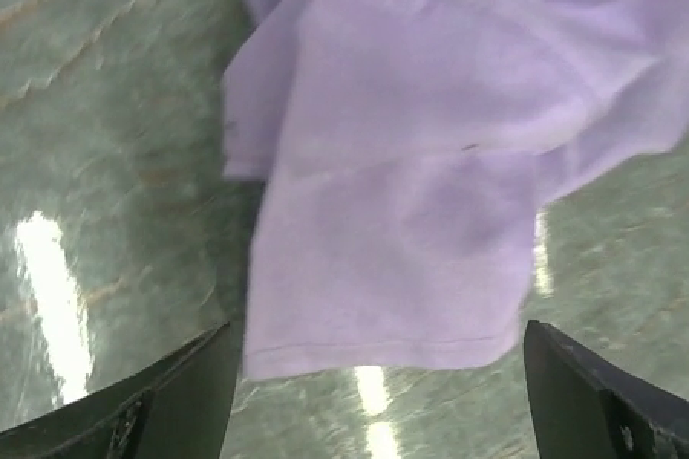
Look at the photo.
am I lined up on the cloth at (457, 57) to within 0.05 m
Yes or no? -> yes
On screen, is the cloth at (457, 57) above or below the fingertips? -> above
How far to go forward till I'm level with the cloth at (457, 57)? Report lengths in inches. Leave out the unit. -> 4.0
